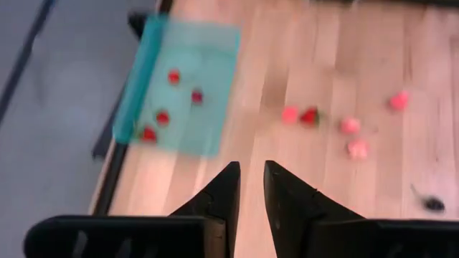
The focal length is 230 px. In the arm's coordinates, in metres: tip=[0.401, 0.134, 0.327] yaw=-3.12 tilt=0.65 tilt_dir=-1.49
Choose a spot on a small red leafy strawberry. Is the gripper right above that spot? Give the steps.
Small red leafy strawberry: at (310, 117)
Going straight down, the gripper lands at: (246, 194)
Offset right in the image: about 0.127 m
Offset up in the image: about 0.143 m
Image right, in the arm's axes = (cos(yaw), sin(yaw)) = (cos(-3.12), sin(-3.12)) = (-1.000, -0.022)
Image up, in the arm's axes = (-sin(yaw), cos(yaw)) = (0.022, -1.000)
Move = offset right * image right + offset up * image up = 0.127 * (-1.000, -0.022) + 0.143 * (0.022, -1.000) = (-0.124, -0.146) m
Target = tip + move = (0.401, 0.134) + (-0.124, -0.146) = (0.277, -0.012) m
Length of the move = sqrt((-0.124)^2 + (-0.146)^2) = 0.192 m
Lined up (within 0.02 m)? 0.192 >= 0.02, so no
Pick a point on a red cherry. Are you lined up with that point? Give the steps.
Red cherry: at (174, 74)
Going straight down, the gripper lands at: (246, 194)
Offset right in the image: about -0.144 m
Offset up in the image: about 0.242 m
Image right, in the arm's axes = (cos(yaw), sin(yaw)) = (cos(-3.12), sin(-3.12)) = (-1.000, -0.022)
Image up, in the arm's axes = (-sin(yaw), cos(yaw)) = (0.022, -1.000)
Move = offset right * image right + offset up * image up = -0.144 * (-1.000, -0.022) + 0.242 * (0.022, -1.000) = (0.149, -0.239) m
Target = tip + move = (0.401, 0.134) + (0.149, -0.239) = (0.550, -0.105) m
Length of the move = sqrt(0.149^2 + (-0.239)^2) = 0.282 m
Lined up (within 0.02 m)? 0.282 >= 0.02, so no
